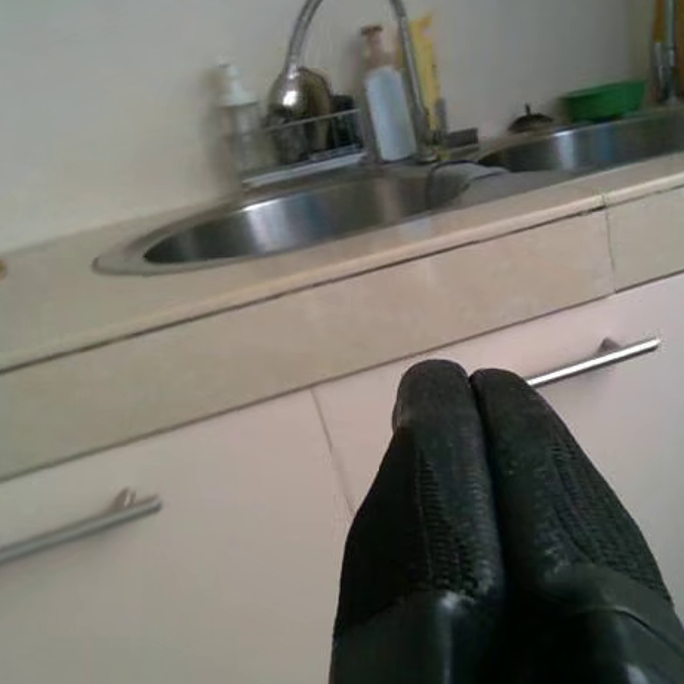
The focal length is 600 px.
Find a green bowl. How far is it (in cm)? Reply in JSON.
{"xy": [606, 101], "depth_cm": 88.5}
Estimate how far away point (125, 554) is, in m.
0.42
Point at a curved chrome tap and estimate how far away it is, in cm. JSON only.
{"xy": [298, 37], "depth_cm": 66.8}
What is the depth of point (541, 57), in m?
0.94
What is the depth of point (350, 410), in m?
0.44
